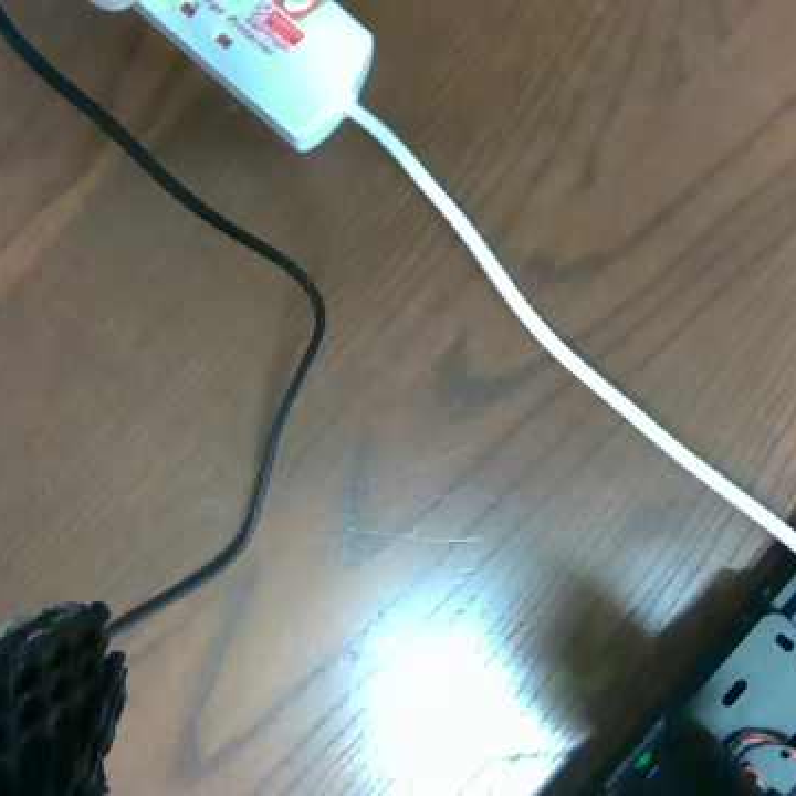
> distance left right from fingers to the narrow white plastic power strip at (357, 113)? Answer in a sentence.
The arm's lateral step to align the jaws with the narrow white plastic power strip at (357, 113) is 4.4 centimeters to the left.
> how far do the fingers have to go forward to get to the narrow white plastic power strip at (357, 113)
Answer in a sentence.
Counting only the direction the gripper points, the narrow white plastic power strip at (357, 113) is ahead of the jaw tips by 30.6 centimeters.
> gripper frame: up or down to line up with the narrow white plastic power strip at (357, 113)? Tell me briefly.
The gripper should go up.
